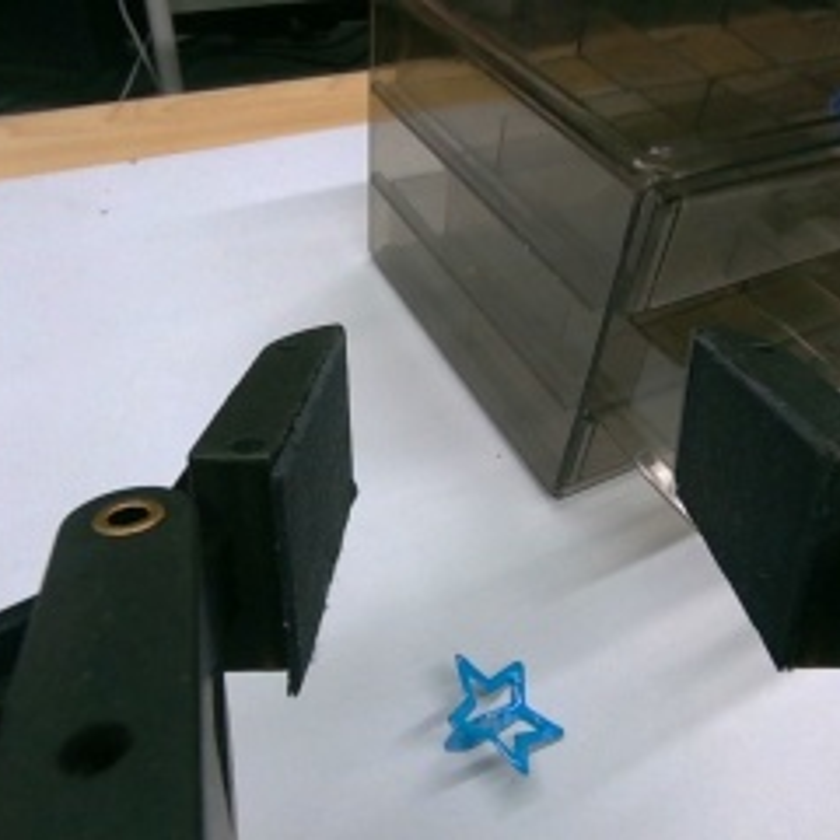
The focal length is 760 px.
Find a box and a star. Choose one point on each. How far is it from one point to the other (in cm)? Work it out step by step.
Box: at (778, 229), depth ~ 18.2 cm
Star: at (505, 712), depth ~ 18.0 cm
Gap in the image plane ~ 13.3 cm
Depth gap = 18.2 - 18.0 = 0.2 cm
Distance = sqrt(gap in the image plane**2 + depth gap**2) = sqrt(13.3**2 + 0.2**2) = 13.3 cm
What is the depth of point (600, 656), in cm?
19.8
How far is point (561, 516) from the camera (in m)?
0.23
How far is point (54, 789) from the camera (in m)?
0.05
